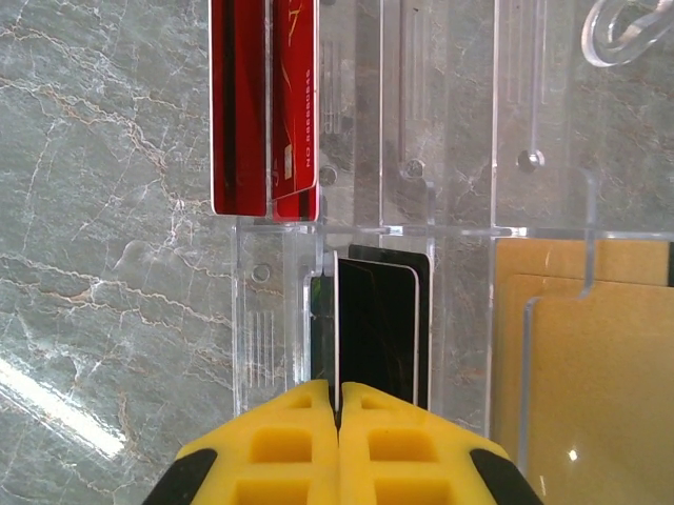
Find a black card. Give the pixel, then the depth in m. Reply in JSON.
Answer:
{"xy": [384, 316], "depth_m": 0.102}

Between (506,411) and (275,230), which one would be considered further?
(275,230)

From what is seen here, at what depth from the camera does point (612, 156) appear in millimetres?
186

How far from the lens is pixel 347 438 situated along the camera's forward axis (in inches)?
2.65

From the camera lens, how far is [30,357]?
0.517 feet

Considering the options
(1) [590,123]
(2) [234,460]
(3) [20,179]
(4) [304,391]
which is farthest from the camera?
(1) [590,123]

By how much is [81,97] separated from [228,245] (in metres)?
0.078

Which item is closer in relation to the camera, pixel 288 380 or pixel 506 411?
pixel 506 411

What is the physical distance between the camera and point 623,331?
84 mm

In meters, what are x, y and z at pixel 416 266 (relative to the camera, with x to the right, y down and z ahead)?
(0.018, 0.004, 0.098)

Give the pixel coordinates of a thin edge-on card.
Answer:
[337, 316]

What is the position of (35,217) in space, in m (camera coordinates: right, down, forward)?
(-0.116, -0.012, 0.155)

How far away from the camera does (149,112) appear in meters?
0.158

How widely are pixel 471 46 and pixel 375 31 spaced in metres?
0.042

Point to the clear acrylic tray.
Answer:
[463, 126]

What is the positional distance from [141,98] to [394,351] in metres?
0.135

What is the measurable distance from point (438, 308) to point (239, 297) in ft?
0.278

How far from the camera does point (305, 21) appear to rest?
114mm

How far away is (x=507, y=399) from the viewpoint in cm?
10.2

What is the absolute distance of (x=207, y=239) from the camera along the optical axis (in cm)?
16.3
